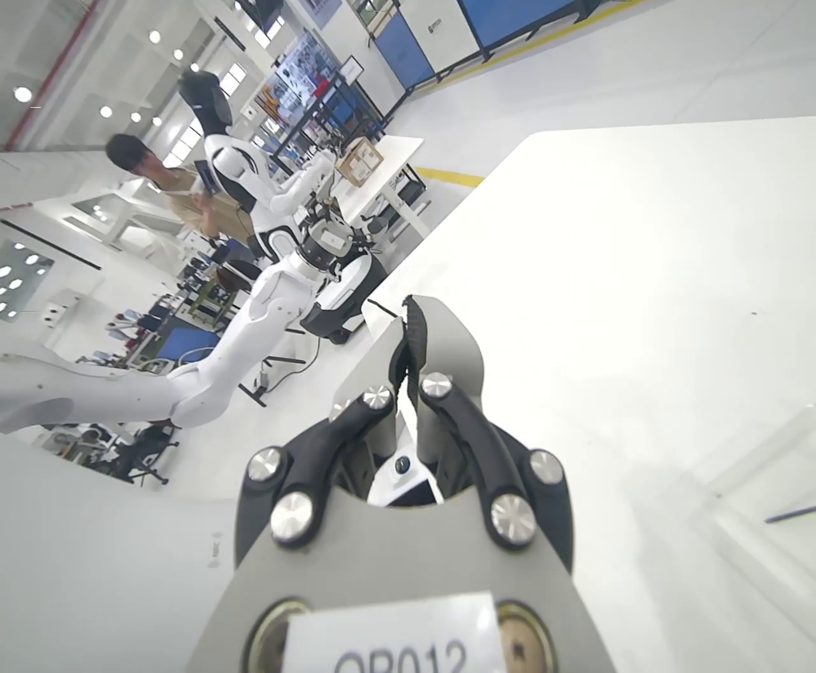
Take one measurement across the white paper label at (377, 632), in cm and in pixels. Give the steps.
Actual span: about 3.4 cm
Opposite edges: (287, 632), (498, 632)
Span in the image = 498 - 287 = 211 px
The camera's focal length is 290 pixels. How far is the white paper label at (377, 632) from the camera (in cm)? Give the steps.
Distance from the camera = focal length * actual span / span in the image = 290 * 3.4 / 211 = 4.7 cm
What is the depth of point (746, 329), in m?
0.249
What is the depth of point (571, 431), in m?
0.294
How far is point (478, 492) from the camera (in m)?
0.064
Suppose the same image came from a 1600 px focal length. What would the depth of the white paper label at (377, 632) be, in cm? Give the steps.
Distance from the camera = focal length * actual span / span in the image = 1600 * 3.4 / 211 = 25.8 cm
